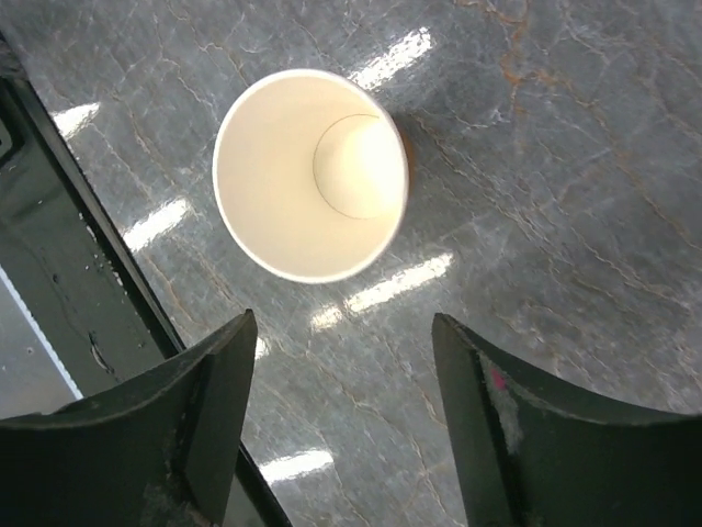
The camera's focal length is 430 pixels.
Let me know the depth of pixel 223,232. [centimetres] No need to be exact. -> About 31 centimetres from the camera.
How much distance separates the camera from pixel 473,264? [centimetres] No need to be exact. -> The depth is 26 centimetres.
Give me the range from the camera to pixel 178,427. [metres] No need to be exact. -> The depth is 0.08 metres.
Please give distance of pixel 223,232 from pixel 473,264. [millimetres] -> About 173 millimetres, straight-line.
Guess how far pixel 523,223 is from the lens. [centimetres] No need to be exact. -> Estimated at 24 centimetres.
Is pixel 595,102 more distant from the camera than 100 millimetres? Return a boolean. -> True
